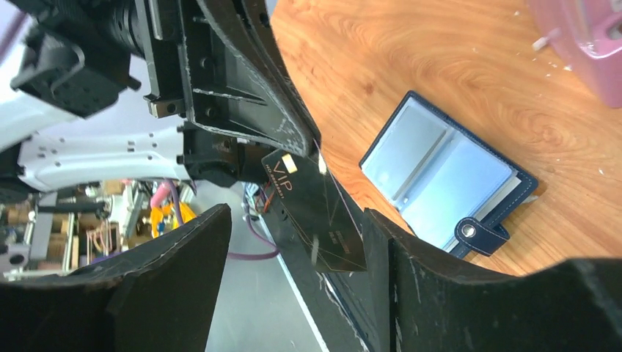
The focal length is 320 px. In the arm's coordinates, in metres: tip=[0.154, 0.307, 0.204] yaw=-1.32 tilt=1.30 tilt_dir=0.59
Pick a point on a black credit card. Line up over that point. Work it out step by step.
Black credit card: pixel (303, 181)
Spot straight below the gripper: (454, 228)
Gap right in the picture ≈ -0.021 m
Gap up in the picture ≈ 0.022 m
Picture right, in the arm's axes = (cos(yaw), sin(yaw)) = (cos(-1.32), sin(-1.32)) = (0.248, -0.969)
Picture up, in the arm's axes = (-sin(yaw), cos(yaw)) = (0.969, 0.248)
Move = gap right × picture right + gap up × picture up = -0.021 × (0.248, -0.969) + 0.022 × (0.969, 0.248) = (0.016, 0.026) m
Target = tip + move = (0.154, 0.307) + (0.016, 0.026) = (0.170, 0.333) m
Distance to move = √(0.016² + 0.026²) = 0.031 m
Lined up already (within 0.02 m)? 0.031 ≥ 0.02, so no
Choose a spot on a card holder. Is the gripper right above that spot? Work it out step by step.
Card holder: pixel (454, 187)
Spot straight below the gripper: (454, 228)
Gap right in the picture ≈ -0.006 m
Gap up in the picture ≈ 0.037 m
Picture right, in the arm's axes = (cos(yaw), sin(yaw)) = (cos(-1.32), sin(-1.32)) = (0.248, -0.969)
Picture up, in the arm's axes = (-sin(yaw), cos(yaw)) = (0.969, 0.248)
Move = gap right × picture right + gap up × picture up = -0.006 × (0.248, -0.969) + 0.037 × (0.969, 0.248) = (0.034, 0.015) m
Target = tip + move = (0.154, 0.307) + (0.034, 0.015) = (0.188, 0.322) m
Distance to move = √(0.034² + 0.015²) = 0.037 m
Lined up (within 0.02 m)? 0.037 ≥ 0.02, so no
